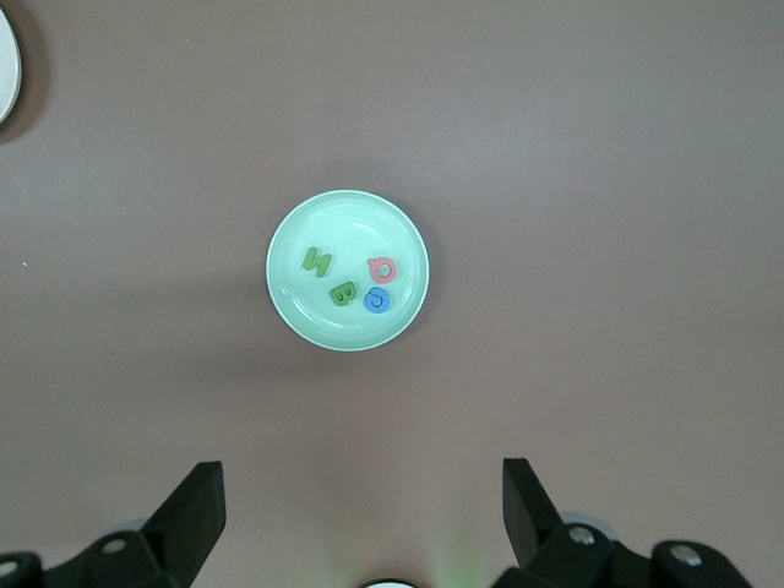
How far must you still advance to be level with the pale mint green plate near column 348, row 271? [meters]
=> Along the tool axis, the pale mint green plate near column 348, row 271 sits beyond the tool tip by 0.443 m.
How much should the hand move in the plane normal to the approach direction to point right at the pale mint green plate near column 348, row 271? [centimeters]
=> To line the gripper up with the pale mint green plate near column 348, row 271 in its own frame, it should move 4.3 cm to the left and 4.0 cm up.
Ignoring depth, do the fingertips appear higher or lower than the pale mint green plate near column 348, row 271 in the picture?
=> The fingertips are lower in the picture.
